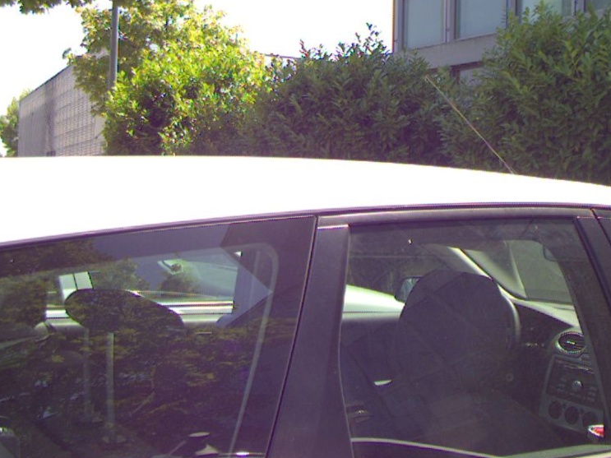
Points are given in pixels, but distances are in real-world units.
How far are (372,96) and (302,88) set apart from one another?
928 millimetres

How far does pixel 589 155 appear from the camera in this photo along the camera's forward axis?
6.88 meters

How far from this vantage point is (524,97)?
7267 millimetres

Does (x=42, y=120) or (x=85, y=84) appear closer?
(x=85, y=84)

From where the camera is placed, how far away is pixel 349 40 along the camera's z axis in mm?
10582

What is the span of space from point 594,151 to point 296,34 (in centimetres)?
424

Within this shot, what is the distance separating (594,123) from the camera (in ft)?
22.8

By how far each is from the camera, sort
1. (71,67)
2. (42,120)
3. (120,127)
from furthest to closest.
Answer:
(42,120) → (71,67) → (120,127)

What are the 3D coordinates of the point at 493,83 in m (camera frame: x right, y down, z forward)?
(1.85, -1.38, 7.97)

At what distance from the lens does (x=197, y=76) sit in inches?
510

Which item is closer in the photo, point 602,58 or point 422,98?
point 602,58

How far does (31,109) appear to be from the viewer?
2581 inches

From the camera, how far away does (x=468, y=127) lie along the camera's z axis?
309 inches

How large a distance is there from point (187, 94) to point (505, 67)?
6.34 metres

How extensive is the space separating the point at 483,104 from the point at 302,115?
2.19 m

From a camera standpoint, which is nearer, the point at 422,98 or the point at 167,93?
the point at 422,98

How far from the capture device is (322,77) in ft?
30.8

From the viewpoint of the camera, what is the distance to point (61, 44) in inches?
759

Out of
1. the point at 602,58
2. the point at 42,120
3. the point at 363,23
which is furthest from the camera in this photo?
the point at 42,120

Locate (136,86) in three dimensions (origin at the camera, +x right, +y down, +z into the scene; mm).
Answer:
(-2787, -2254, 13145)

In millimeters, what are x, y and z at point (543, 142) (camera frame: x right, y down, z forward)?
(2098, -740, 7176)

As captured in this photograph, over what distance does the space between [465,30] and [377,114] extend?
456 cm

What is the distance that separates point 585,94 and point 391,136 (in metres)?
2.48
